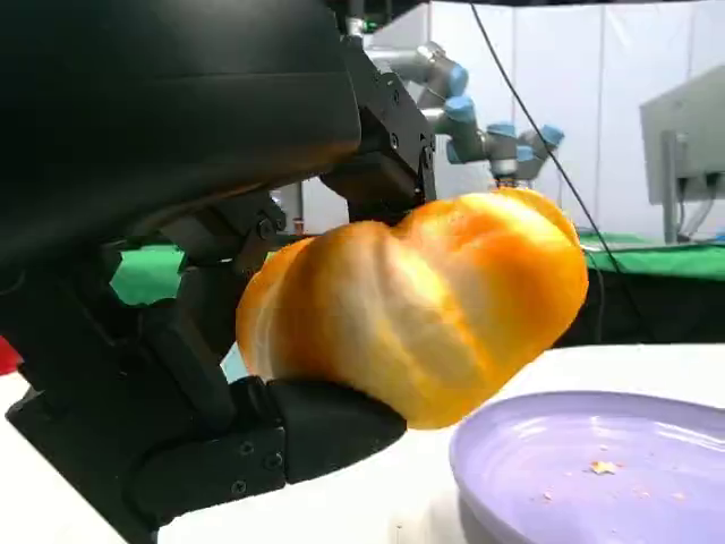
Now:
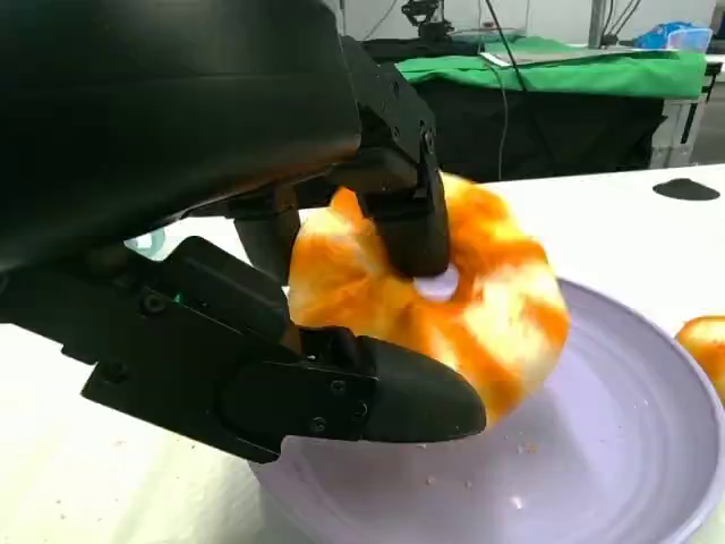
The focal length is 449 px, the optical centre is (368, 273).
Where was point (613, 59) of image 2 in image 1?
[701, 248]
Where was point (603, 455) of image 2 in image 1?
out of view
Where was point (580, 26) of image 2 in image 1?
[651, 229]
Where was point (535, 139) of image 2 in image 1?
[633, 317]
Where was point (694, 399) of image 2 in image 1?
out of view
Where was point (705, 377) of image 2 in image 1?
out of view
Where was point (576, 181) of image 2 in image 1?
[695, 349]
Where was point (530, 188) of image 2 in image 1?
[649, 352]
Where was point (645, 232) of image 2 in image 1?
out of view
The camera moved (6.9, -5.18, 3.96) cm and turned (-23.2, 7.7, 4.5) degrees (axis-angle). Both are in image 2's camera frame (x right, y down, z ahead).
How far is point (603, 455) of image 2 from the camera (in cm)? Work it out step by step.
In image 1: out of view, so can't triangulate
Estimated depth ≈ 18.3 cm
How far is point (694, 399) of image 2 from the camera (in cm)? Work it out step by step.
In image 1: out of view, so can't triangulate
Estimated depth ≈ 18.3 cm
